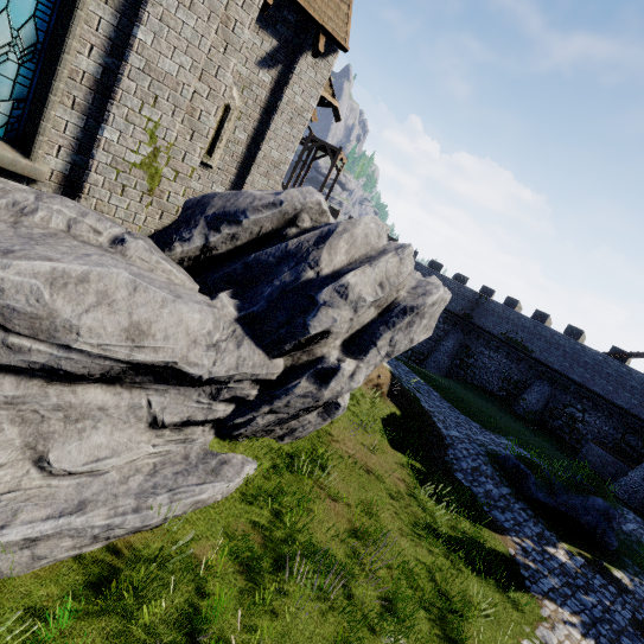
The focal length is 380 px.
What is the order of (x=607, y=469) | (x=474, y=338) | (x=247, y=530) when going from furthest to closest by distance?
(x=474, y=338), (x=607, y=469), (x=247, y=530)

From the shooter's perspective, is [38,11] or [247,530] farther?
[247,530]

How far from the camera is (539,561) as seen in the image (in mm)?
11160

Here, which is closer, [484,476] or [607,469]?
[484,476]

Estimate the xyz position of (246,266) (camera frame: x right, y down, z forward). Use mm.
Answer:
(-1432, -1065, 7196)

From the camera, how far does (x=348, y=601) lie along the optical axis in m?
6.81

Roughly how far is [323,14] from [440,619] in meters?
13.8

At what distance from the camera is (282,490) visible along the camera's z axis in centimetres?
813

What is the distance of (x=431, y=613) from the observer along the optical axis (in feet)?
24.9

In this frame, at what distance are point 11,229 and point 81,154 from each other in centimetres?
195

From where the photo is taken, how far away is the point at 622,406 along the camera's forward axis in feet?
80.9

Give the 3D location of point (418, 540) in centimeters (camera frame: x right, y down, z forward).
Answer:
(237, 536, 943)

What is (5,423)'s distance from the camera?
4458mm

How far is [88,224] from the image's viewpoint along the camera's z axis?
554cm

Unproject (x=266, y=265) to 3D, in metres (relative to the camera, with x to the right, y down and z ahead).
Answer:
(-1.04, -1.08, 7.15)

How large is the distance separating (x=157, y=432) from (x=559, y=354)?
97.7 ft

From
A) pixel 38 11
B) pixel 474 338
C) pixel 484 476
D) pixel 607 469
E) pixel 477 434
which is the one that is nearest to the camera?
pixel 38 11

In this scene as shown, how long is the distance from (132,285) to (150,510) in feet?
10.6

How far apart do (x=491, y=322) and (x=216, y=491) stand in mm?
30650

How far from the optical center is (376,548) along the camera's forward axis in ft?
25.8

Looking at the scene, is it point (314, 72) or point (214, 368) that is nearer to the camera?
point (214, 368)

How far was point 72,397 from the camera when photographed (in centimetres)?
494

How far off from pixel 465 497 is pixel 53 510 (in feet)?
38.3
